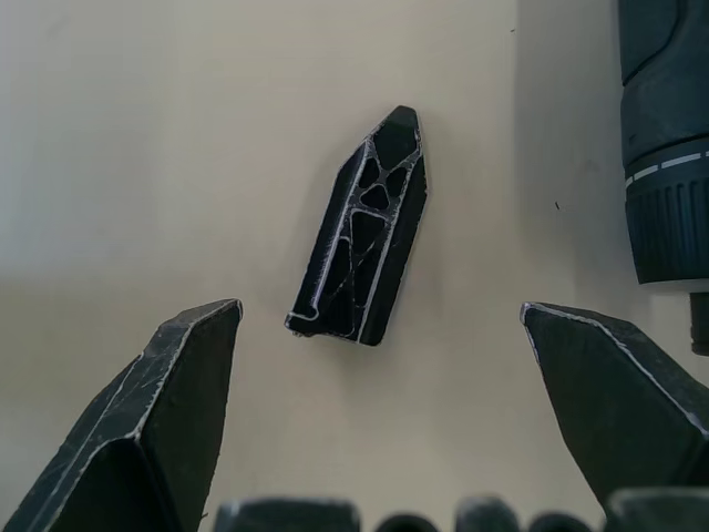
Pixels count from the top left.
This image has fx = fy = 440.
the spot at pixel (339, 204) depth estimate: 12.3 cm
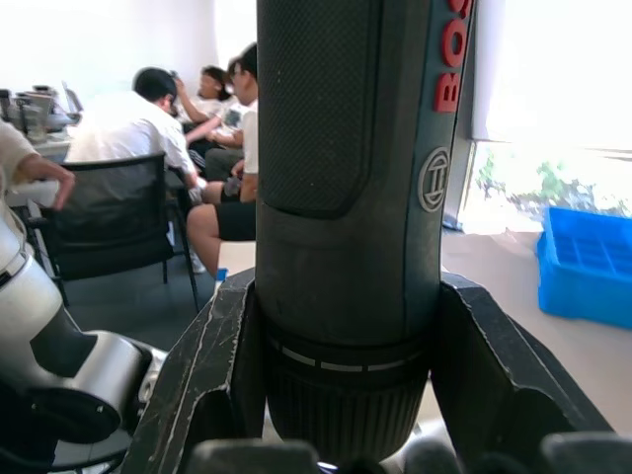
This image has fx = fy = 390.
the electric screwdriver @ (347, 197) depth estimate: 6.3 cm
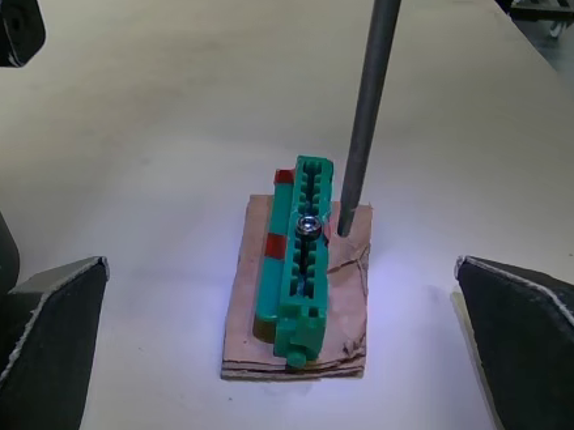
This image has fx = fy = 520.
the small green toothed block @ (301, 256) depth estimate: 10.1 cm
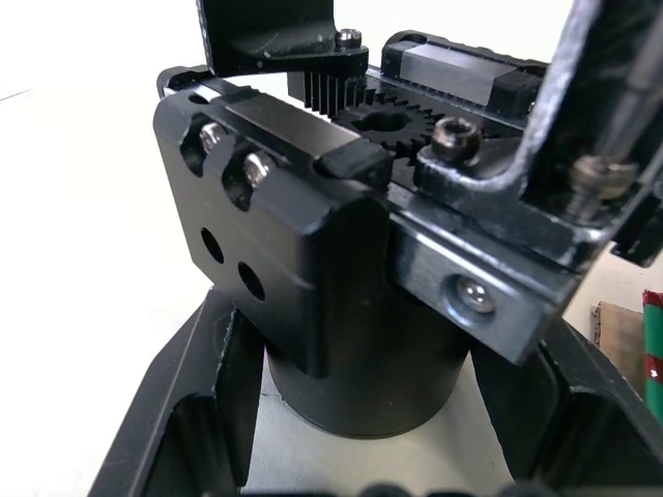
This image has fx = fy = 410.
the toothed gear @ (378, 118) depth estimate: 6.8 cm
